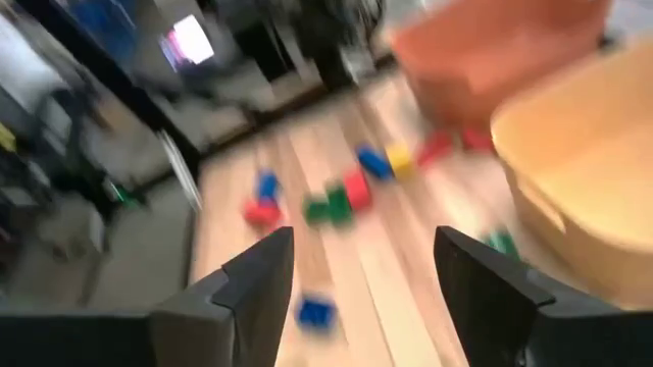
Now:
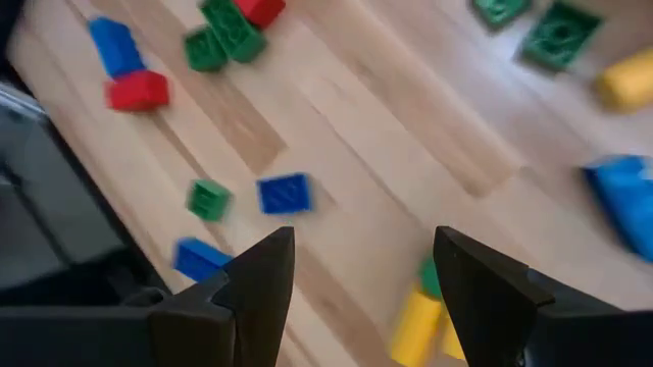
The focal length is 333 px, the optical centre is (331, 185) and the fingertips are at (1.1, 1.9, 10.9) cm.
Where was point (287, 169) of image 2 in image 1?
[326, 300]
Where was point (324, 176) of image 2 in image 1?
[347, 318]
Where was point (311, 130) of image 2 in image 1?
[354, 283]
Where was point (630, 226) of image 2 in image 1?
out of view
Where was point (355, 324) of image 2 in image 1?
out of view
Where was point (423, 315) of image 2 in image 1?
out of view
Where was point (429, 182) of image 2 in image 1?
[417, 351]
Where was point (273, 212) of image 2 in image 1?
[302, 324]
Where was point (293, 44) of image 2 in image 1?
[368, 229]
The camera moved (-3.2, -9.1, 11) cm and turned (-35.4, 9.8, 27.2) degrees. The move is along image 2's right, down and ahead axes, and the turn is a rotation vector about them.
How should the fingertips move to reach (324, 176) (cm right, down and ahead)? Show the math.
Match in image 1: (347, 318)
Lens distortion: small
With the camera's turn undone = (347, 318) rotated by (35.4, -9.8, -27.2) degrees = (299, 104)
Shift in y = 104 − 176 = -72 px
Pixels from centre = 104 − 185 = -81 px
Depth = (focal length × move down − pixels from centre × move ahead) / shift = (333 × (-9.1) − (-81) × 11) / (-72) = (-3030.3 − (-891)) / (-72) = -2139.3 / (-72) = 29.7 cm
Right of the camera = (x − centre x) × depth / focal length = (324 − 331) × 29.7 / 333 = -0.6 cm
Down from the camera = (y − centre y) × depth / focal length = (176 − 185) × 29.7 / 333 = -0.8 cm
From the fingertips = (right, down, depth) − fingertips = (-0.6, -0.8, 29.7) − (1.1, 1.9, 10.9) = (-1.7, -2.7, 18.8) cm
Is that point where the fingertips would close? no
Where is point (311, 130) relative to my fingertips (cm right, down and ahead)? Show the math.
Match in image 1: (354, 283)
Lens distortion: small
With the camera's turn undone = (354, 283) rotated by (35.4, -9.8, -27.2) degrees = (290, 70)
Shift in y = 70 − 130 = -60 px
Pixels from centre = 70 − 185 = -115 px
Depth = (focal length × move down − pixels from centre × move ahead) / shift = (333 × (-9.1) − (-115) × 11) / (-60) = (-3030.3 − (-1265)) / (-60) = -1765.3 / (-60) = 29.4 cm
Right of the camera = (x − centre x) × depth / focal length = (311 − 331) × 29.4 / 333 = -1.8 cm
Down from the camera = (y − centre y) × depth / focal length = (130 − 185) × 29.4 / 333 = -4.9 cm
From the fingertips = (right, down, depth) − fingertips = (-1.8, -4.9, 29.4) − (1.1, 1.9, 10.9) = (-2.9, -6.8, 18.5) cm
Is that point where the fingertips would close? no
